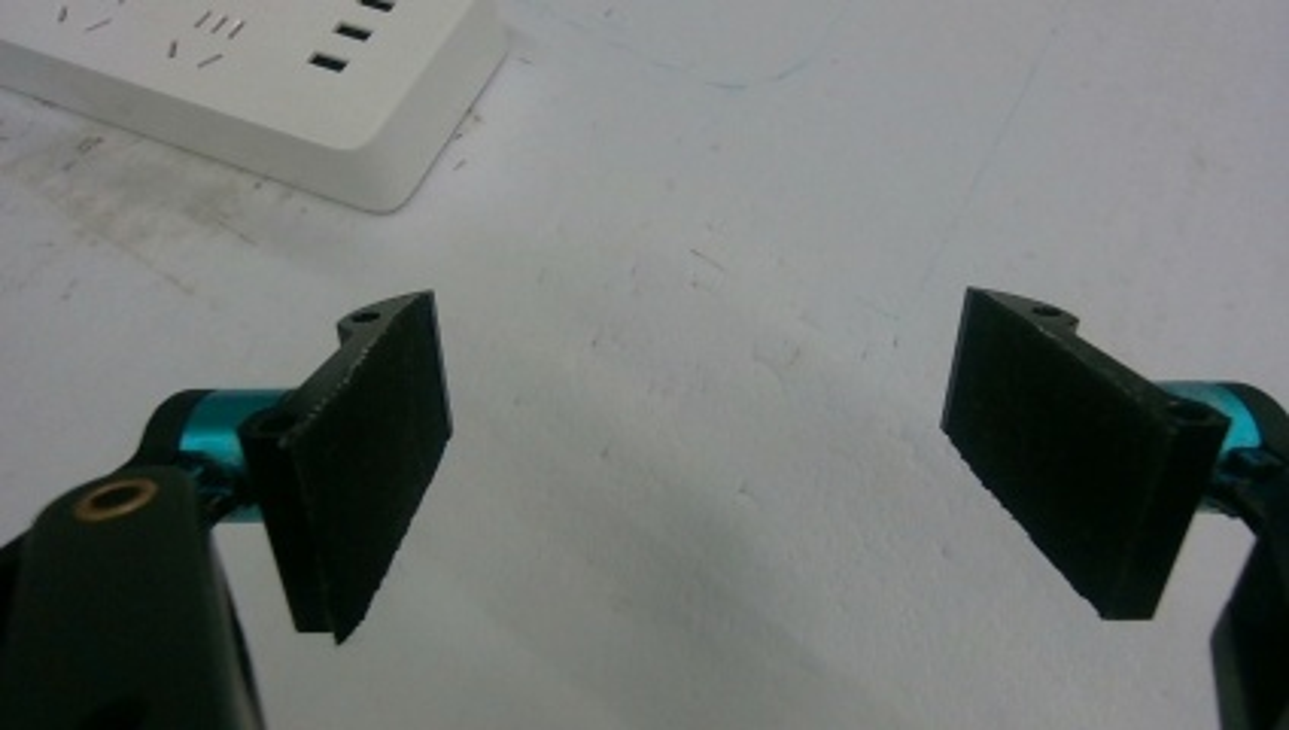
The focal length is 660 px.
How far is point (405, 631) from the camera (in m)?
0.16
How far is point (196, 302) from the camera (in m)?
0.20
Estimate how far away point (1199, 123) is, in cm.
22.8
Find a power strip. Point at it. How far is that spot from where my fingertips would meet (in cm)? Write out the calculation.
Where the fingertips would meet: at (695, 403), depth ≈ 11.2 cm
Power strip: at (314, 89), depth ≈ 19.5 cm
Ahead = object depth - fingertip depth = 19.5 - 11.2 = 8.3 cm
Right of the fingertips ≈ -10.6 cm
Down from the fingertips ≈ -8.8 cm
Distance = √(ahead² + right² + down²) = √(8.3² + (-10.6)² + (-8.8)²) = 16.1 cm
